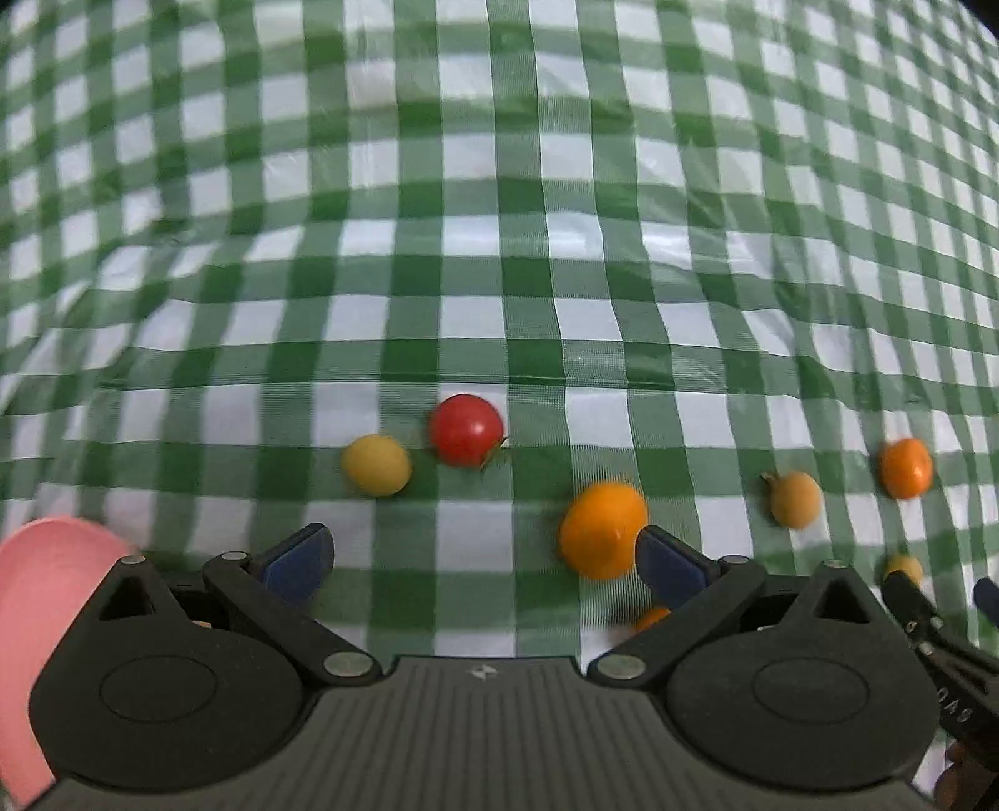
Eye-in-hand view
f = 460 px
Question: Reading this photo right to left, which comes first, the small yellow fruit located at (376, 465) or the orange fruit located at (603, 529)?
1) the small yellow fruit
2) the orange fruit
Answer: 2) the orange fruit

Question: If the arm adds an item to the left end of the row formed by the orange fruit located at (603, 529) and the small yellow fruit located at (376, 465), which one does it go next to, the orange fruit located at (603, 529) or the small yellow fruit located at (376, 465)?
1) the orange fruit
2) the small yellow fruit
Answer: 2) the small yellow fruit

